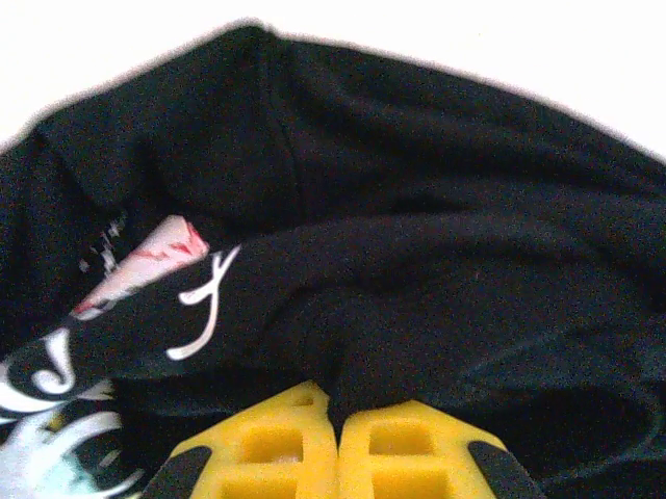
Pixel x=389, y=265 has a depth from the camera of 4.0 inches.
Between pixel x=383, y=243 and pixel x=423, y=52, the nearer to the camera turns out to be pixel x=383, y=243.
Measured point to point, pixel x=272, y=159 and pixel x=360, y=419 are 4.3 inches apart.
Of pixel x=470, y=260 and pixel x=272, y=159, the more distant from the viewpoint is pixel x=272, y=159.
